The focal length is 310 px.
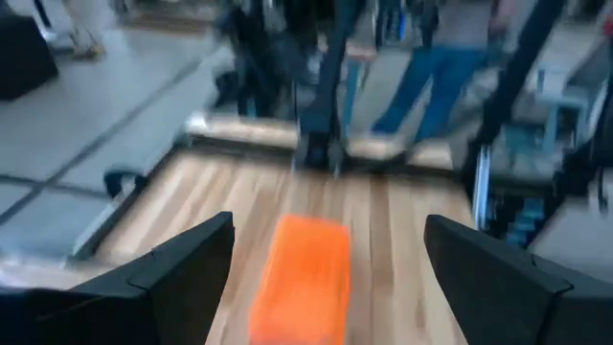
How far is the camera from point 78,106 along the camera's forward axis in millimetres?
2717

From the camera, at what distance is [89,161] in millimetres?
2141

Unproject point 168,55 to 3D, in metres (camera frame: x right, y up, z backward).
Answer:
(-1.709, 1.464, -3.745)

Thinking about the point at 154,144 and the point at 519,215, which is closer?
the point at 519,215

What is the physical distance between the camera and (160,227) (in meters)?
0.61

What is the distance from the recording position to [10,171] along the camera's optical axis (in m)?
2.02

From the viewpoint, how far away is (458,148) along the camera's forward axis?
0.77 metres

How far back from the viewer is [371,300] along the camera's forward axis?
20.45 inches

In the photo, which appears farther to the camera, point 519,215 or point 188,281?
point 519,215

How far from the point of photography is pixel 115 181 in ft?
2.31

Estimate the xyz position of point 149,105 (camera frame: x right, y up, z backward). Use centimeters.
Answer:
(-144.0, 63.1, -279.6)

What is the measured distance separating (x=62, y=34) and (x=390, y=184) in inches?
167.34

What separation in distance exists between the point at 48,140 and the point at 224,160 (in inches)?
91.16

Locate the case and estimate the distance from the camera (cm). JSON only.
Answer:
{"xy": [305, 276], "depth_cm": 47.7}

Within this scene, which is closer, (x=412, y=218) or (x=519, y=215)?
(x=412, y=218)

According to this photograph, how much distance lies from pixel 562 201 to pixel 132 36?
4958mm

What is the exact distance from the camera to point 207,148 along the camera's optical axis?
32.67 inches

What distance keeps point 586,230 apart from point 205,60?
3844 millimetres
